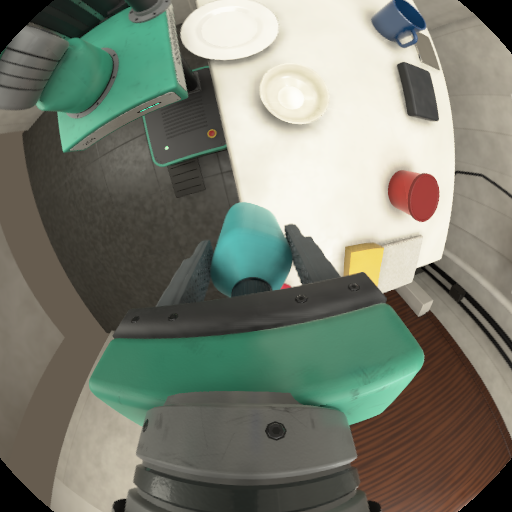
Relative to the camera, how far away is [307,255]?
11.7 cm

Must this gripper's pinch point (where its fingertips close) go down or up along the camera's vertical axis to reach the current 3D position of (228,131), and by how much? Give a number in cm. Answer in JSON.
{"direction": "up", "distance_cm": 22.9}

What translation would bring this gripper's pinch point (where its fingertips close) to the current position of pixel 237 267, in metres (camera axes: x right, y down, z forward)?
(-0.006, 0.019, -0.055)

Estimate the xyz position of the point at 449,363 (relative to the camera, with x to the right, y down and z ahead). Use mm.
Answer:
(1427, 793, 777)

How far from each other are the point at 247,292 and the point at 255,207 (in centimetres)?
12.7

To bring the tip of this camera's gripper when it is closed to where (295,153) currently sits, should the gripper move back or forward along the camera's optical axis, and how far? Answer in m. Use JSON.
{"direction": "forward", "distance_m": 0.166}

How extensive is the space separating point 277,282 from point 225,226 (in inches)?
2.64

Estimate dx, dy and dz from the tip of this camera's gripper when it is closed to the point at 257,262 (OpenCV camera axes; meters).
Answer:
(0.008, 0.016, -0.053)

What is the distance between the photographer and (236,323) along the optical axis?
0.06 metres

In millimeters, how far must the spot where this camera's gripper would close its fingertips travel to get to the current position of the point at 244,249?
51

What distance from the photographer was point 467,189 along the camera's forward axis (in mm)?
894

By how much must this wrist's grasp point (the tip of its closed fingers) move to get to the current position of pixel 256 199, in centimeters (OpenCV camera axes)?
(0.8, -10.5, 20.9)

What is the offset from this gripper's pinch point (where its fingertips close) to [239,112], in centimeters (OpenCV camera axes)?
(-2.5, -26.4, 12.2)

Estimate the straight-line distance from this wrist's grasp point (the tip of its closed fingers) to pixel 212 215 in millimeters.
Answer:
1215

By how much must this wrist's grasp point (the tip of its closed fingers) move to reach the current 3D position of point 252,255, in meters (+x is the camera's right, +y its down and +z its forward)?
(0.004, 0.011, -0.052)

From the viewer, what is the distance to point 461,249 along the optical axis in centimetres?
110.6

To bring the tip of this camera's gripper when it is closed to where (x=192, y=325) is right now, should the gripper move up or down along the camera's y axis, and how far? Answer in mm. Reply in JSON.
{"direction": "down", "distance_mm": 37}

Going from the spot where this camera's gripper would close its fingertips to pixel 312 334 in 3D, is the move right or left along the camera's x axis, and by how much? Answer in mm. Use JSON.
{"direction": "right", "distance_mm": 23}

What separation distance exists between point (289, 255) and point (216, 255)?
0.182 feet

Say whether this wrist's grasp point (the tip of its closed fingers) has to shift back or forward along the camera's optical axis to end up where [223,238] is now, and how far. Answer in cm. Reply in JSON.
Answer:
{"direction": "back", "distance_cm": 4.1}
